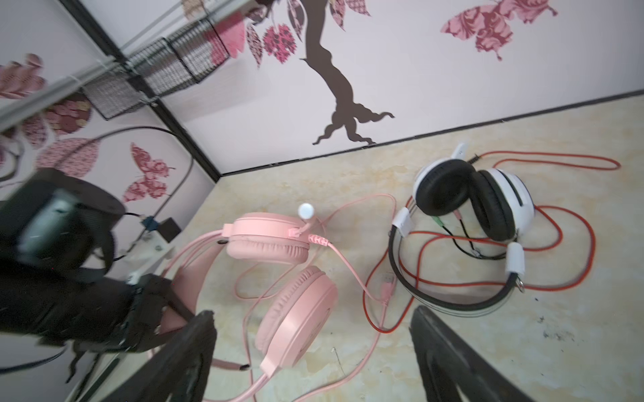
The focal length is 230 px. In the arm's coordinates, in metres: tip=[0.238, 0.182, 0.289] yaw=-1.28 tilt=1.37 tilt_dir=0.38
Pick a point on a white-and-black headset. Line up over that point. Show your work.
White-and-black headset: pixel (448, 182)
Spot straight below the gripper: below the picture
Gap right in the picture: about 0.153 m
Gap up in the picture: about 0.247 m
Picture right, in the arm's axes = (cos(yaw), sin(yaw)) = (cos(-1.28), sin(-1.28)) = (0.287, -0.958)
Picture up, in the arm's axes = (-sin(yaw), cos(yaw)) = (0.958, 0.287)
Move = gap right * picture right + gap up * picture up = 0.153 * (0.287, -0.958) + 0.247 * (0.958, 0.287) = (0.281, -0.076) m
Target = tip + move = (0.238, 0.182) + (0.281, -0.076) = (0.519, 0.106) m
Length of the move = sqrt(0.281^2 + (-0.076)^2) = 0.291 m
Lined up before moving (within 0.02 m)? 0.291 >= 0.02, so no
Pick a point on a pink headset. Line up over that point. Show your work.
Pink headset: pixel (267, 238)
Spot straight below the gripper: below the picture
Gap right in the picture: about -0.082 m
Gap up in the picture: about 0.119 m
Picture right, in the arm's axes = (cos(yaw), sin(yaw)) = (cos(-1.28), sin(-1.28)) = (0.287, -0.958)
Picture up, in the arm's axes = (-sin(yaw), cos(yaw)) = (0.958, 0.287)
Move = gap right * picture right + gap up * picture up = -0.082 * (0.287, -0.958) + 0.119 * (0.958, 0.287) = (0.090, 0.113) m
Target = tip + move = (0.238, 0.182) + (0.090, 0.113) = (0.328, 0.295) m
Length of the move = sqrt(0.090^2 + 0.113^2) = 0.144 m
Lined up before moving (within 0.02 m)? 0.144 >= 0.02, so no
